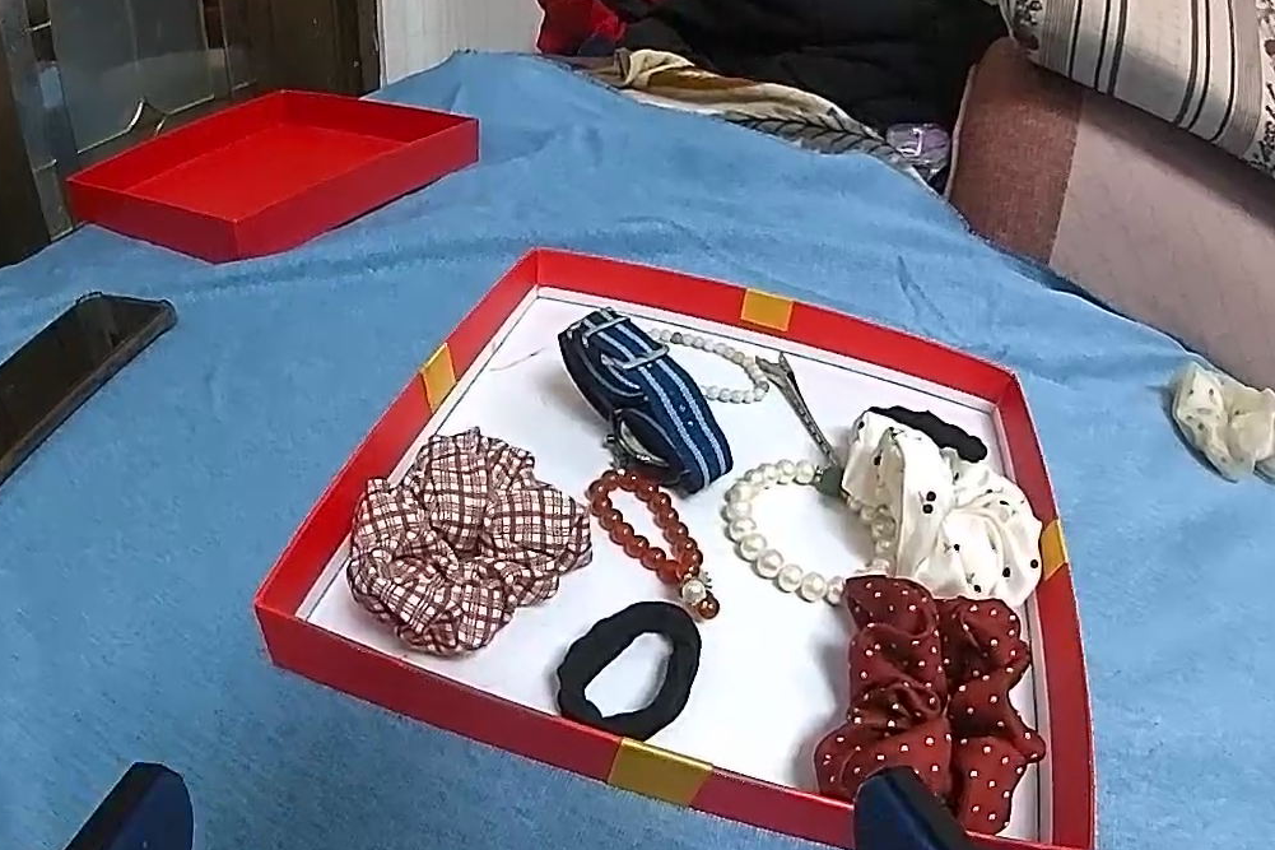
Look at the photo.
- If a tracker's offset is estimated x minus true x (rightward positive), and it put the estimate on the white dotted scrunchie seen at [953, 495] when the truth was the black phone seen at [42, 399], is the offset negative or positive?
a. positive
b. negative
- a
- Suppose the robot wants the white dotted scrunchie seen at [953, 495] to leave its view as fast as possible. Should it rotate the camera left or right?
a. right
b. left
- b
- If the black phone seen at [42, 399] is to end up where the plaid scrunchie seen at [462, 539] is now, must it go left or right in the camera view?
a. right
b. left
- a
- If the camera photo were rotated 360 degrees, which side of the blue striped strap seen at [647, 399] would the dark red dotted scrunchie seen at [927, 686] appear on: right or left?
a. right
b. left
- a
